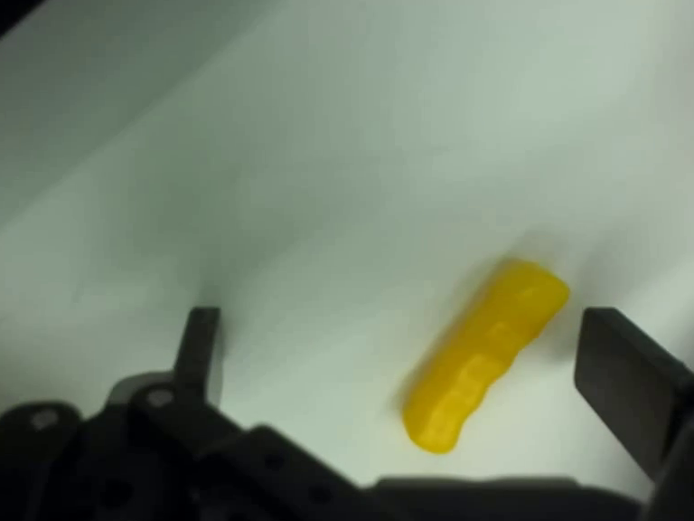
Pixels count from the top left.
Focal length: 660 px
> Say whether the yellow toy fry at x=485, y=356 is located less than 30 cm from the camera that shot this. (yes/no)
Yes
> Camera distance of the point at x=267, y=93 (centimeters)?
14.7 cm
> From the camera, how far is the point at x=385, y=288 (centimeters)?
16.6 cm
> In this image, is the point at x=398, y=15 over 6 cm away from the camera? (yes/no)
Yes
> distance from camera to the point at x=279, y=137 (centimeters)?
15.0 cm
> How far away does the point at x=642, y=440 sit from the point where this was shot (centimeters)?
14.1 cm
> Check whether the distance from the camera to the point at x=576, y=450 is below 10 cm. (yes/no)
No
